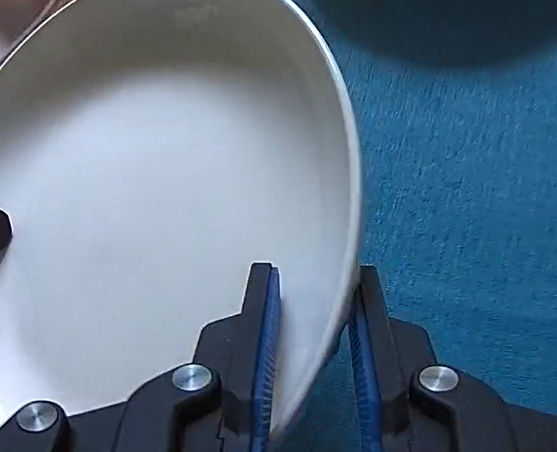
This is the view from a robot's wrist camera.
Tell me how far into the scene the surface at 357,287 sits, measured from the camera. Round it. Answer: 4 inches.
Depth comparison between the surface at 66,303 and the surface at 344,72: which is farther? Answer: The surface at 344,72, I'd say.
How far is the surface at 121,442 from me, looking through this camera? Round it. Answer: Close to 3 inches.
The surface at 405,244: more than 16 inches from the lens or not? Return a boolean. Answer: false
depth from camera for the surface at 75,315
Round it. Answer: It's 6 inches away.
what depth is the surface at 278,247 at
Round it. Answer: Roughly 5 inches from the viewpoint.
